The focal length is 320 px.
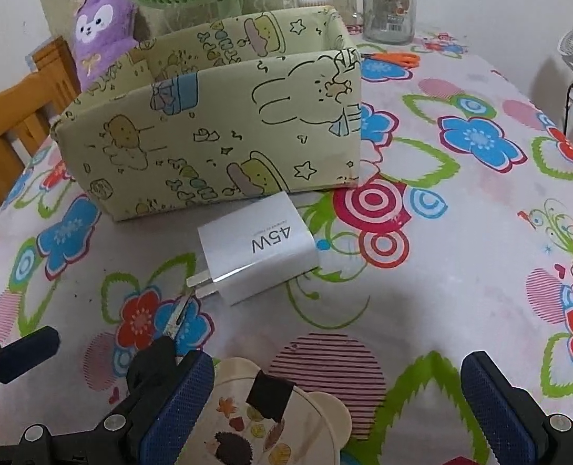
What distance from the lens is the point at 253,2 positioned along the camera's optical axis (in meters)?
0.47

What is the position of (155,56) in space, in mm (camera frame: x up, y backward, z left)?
(172, -265, 132)

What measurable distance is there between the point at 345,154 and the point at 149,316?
15.2 centimetres

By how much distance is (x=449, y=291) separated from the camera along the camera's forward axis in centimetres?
15.6

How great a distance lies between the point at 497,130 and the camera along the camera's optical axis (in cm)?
24.3

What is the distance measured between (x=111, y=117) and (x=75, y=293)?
129 mm

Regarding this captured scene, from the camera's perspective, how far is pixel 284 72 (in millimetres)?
147

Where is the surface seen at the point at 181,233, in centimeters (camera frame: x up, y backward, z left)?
(0.0, -21.6, 7.3)

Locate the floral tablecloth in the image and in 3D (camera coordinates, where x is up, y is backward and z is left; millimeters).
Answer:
[497,241], at (-3, -170, -129)

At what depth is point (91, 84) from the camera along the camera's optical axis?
0.20m

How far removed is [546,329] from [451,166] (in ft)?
0.45

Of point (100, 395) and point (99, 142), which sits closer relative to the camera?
point (100, 395)

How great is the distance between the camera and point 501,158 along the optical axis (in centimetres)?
21.7

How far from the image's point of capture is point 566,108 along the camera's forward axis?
1.408ft

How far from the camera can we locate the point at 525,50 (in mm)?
487

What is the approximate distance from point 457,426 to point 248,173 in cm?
18.1

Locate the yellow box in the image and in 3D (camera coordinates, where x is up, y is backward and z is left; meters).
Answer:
(212,136), at (0.054, -0.175, 0.043)

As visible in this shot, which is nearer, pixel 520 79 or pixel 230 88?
pixel 230 88

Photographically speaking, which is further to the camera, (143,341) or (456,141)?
(456,141)
